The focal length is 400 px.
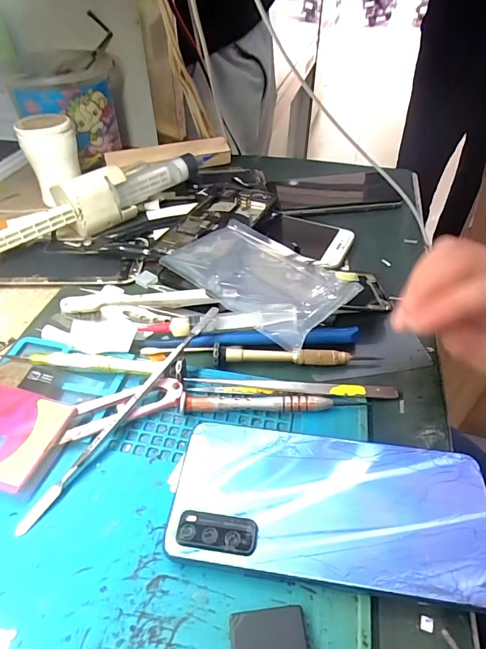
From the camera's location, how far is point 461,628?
17.4 cm

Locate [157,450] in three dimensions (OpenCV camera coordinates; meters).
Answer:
(-0.050, 0.074, 0.235)

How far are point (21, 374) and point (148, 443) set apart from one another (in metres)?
0.101

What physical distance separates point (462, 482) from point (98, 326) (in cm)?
24.7

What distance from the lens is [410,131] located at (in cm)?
127.5

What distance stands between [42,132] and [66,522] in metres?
0.354

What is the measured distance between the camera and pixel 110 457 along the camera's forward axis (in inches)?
9.15

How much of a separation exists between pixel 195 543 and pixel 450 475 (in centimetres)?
13.6

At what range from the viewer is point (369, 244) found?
38.2 cm

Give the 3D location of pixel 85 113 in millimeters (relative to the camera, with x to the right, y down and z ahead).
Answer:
(-174, -234, 445)

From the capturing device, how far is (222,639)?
17.3 cm

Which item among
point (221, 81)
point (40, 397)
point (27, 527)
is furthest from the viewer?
point (221, 81)

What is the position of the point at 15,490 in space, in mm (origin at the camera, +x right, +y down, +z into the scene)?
(-120, 87, 211)

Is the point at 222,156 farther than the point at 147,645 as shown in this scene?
Yes

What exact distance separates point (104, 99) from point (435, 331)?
0.443 metres

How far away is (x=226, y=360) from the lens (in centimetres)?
27.8

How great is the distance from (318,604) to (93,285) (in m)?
0.279

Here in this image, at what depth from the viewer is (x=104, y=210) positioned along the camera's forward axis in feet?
1.276

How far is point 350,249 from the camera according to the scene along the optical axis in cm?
37.6

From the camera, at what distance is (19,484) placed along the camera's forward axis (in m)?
0.213

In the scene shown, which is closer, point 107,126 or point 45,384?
point 45,384

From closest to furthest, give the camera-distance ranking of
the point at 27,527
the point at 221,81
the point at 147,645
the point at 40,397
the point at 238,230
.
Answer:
1. the point at 147,645
2. the point at 27,527
3. the point at 40,397
4. the point at 238,230
5. the point at 221,81

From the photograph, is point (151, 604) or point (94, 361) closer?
point (151, 604)
